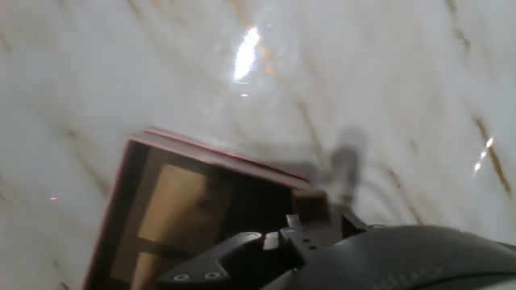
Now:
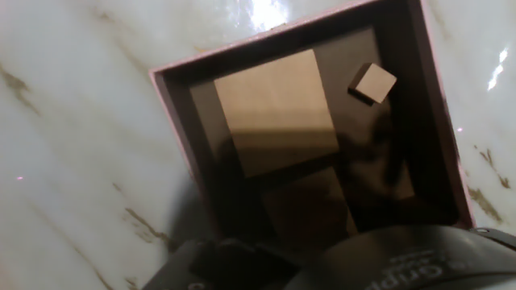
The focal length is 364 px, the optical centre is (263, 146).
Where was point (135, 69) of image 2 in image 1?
[88, 175]
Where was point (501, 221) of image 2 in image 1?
out of view
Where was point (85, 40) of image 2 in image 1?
[53, 150]
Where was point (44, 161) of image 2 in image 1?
[5, 237]
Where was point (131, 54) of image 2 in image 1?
[87, 164]
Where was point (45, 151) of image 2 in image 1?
[7, 229]
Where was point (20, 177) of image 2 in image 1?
out of view
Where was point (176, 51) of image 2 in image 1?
hidden
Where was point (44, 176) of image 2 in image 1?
[3, 248]
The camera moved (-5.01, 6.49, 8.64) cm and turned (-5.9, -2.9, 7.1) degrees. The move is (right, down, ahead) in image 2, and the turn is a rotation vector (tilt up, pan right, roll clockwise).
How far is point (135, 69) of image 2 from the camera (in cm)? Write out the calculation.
Same point in image 1: (88, 175)
Lens distortion: small
With the camera's turn undone = (88, 175) rotated by (5.9, 2.9, -7.1) degrees = (114, 157)
Shift in y = 157 − 69 = 88 px
Pixels from centre = 157 − 146 = 11 px
Depth = (focal length × move down − pixels from centre × move ahead) / shift = (364 × 6.49 − 11 × 8.64) / 88 = (2362.36 − 95.04) / 88 = 2267.32 / 88 = 25.8 cm
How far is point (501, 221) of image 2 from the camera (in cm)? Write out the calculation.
Same point in image 1: out of view, so can't triangulate
Depth ≈ 29.8 cm
